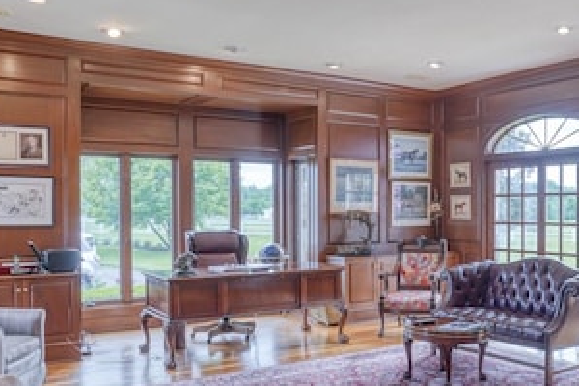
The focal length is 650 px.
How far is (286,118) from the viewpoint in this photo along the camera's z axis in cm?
860

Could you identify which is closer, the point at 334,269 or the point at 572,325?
the point at 572,325

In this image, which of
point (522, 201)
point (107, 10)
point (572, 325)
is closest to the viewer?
point (572, 325)

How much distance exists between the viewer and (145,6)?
17.8 ft

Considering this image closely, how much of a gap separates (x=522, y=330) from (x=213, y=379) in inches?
96.3

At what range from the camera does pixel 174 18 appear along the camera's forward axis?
570cm

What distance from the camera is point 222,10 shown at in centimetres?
540

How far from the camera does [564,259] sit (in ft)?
21.6

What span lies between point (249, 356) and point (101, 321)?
2.23 meters

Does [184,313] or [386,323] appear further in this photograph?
[386,323]

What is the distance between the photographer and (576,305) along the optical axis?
464cm

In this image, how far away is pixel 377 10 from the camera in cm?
520

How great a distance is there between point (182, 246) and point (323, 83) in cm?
253

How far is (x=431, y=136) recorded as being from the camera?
841 cm

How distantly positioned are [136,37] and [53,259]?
84.6 inches

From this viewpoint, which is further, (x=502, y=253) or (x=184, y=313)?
(x=502, y=253)

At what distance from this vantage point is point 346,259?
7496mm

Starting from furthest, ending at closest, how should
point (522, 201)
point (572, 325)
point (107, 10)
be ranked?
1. point (522, 201)
2. point (107, 10)
3. point (572, 325)

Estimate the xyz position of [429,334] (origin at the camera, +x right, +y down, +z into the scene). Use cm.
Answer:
(102, 103, 455)

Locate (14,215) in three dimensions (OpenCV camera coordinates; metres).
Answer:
(-2.42, 0.22, 6.37)

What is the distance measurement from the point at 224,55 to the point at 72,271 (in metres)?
2.59

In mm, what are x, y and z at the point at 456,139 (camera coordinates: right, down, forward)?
(2157, -683, 8120)

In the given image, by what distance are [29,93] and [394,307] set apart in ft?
12.9
